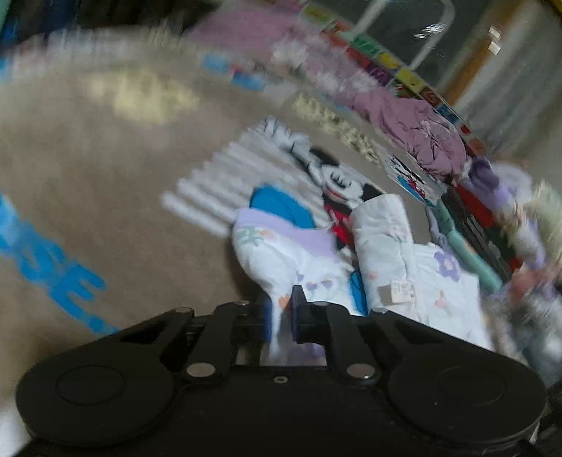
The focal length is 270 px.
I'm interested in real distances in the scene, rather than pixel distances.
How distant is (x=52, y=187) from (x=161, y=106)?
0.20m

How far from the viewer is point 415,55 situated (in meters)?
1.28

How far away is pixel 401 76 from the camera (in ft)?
4.47

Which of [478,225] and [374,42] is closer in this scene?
[478,225]

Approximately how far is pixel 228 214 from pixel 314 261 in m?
0.08

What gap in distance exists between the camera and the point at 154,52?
438 mm

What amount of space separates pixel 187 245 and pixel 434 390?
0.16 meters

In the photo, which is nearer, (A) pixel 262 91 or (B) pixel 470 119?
(A) pixel 262 91

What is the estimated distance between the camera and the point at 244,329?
9.5 cm

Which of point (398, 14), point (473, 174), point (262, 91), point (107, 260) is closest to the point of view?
point (107, 260)

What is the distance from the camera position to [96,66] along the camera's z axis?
28.1cm

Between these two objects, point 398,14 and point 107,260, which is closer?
point 107,260

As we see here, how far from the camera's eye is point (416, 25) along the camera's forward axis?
116.0 centimetres

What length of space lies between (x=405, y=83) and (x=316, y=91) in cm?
76.7

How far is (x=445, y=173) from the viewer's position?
4.058 feet

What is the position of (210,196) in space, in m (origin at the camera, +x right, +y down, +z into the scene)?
(-0.059, -0.027, 0.221)

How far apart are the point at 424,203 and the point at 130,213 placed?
2.269 ft

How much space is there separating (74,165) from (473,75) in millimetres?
2052

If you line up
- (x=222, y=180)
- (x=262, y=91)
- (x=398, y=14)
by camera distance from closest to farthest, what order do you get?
(x=222, y=180) → (x=262, y=91) → (x=398, y=14)

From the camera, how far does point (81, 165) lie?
0.531 feet

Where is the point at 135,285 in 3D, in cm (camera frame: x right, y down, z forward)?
(-8.1, 3.2, 13.3)

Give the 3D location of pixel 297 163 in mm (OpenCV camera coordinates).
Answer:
(23, -91, 371)

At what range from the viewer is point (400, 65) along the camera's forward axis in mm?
1323
